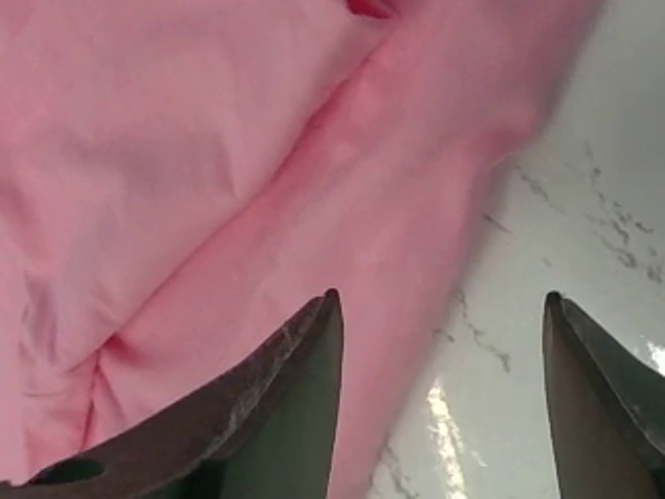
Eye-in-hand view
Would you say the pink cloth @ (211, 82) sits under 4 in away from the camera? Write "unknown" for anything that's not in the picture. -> nope
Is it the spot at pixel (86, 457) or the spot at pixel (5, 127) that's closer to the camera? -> the spot at pixel (86, 457)
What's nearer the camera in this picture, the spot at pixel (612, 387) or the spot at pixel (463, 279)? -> the spot at pixel (612, 387)
